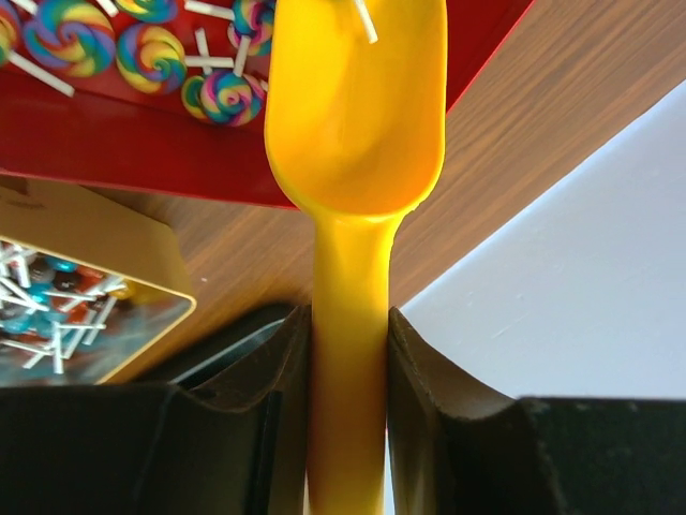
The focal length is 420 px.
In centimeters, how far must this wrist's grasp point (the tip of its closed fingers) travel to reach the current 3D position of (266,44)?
11.4

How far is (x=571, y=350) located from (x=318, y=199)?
14.74 inches

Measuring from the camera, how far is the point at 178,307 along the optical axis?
22.3 centimetres

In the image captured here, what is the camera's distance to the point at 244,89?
0.177 metres

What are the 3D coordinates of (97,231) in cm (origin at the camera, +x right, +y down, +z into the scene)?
(-10.9, -1.4, 17.9)

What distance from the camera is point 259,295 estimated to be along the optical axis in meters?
0.335

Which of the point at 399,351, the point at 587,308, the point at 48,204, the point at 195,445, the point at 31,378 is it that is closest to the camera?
the point at 195,445

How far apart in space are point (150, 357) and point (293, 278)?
13.0 centimetres

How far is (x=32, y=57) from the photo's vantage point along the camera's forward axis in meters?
0.142

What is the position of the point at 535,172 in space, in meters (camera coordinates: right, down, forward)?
(0.171, -0.086, 0.390)

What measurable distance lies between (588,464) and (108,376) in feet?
0.849

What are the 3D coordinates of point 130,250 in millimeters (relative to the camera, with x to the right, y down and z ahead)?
(-101, -6, 190)

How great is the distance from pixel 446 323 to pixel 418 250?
115 mm

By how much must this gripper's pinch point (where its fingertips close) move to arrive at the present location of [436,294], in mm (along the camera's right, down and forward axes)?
(100, 17, 341)

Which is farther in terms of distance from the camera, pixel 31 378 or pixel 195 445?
pixel 31 378

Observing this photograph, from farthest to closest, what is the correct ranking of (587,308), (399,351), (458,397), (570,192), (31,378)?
(570,192) > (587,308) > (31,378) > (399,351) > (458,397)

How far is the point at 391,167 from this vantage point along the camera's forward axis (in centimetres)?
11.8

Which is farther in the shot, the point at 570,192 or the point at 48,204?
the point at 570,192

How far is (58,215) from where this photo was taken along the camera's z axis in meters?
0.166

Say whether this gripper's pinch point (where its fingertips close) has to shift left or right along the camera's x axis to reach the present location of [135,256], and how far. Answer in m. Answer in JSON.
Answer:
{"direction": "left", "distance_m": 0.097}

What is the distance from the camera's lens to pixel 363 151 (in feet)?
0.394

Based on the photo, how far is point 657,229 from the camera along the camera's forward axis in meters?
0.381

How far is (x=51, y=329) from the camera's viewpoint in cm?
22.7

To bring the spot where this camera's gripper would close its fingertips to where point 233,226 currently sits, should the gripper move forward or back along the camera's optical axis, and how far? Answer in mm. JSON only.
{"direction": "forward", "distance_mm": 111}

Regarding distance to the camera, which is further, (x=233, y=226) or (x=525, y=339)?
(x=525, y=339)

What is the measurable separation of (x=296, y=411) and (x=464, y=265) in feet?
1.323

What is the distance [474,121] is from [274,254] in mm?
167
